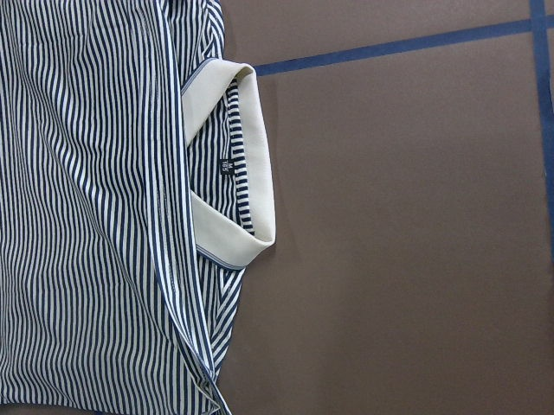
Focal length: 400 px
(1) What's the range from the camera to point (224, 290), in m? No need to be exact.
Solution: 0.34 m.
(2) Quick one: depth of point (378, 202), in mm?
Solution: 319 mm.
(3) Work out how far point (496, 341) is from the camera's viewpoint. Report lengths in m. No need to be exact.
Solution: 0.29 m.
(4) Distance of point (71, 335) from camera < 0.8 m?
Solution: Yes.
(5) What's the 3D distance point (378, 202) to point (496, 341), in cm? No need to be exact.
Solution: 13 cm.
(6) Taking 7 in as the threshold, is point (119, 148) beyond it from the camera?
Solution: Yes.
